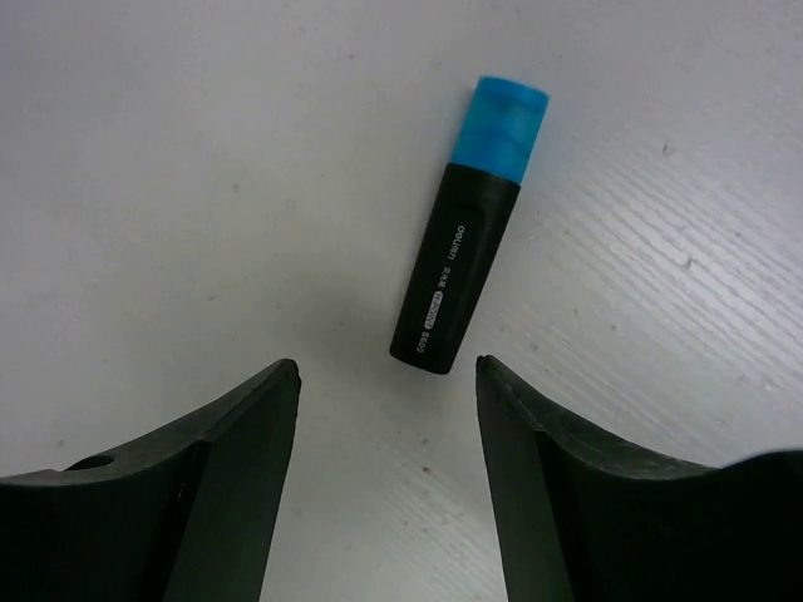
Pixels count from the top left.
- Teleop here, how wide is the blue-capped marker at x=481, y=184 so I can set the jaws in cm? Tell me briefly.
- 2.5 cm
